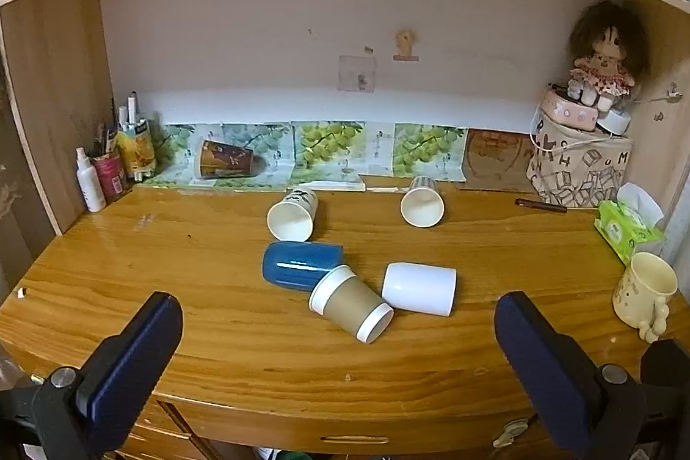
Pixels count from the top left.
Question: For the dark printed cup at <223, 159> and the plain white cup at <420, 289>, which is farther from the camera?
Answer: the dark printed cup

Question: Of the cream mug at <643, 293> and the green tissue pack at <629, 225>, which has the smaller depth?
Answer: the cream mug

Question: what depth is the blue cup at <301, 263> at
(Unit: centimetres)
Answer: about 47.6 centimetres

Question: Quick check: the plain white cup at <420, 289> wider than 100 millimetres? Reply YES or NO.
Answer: NO

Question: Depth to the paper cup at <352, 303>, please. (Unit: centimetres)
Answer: about 41.6 centimetres

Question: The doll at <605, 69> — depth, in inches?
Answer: about 21.9 inches

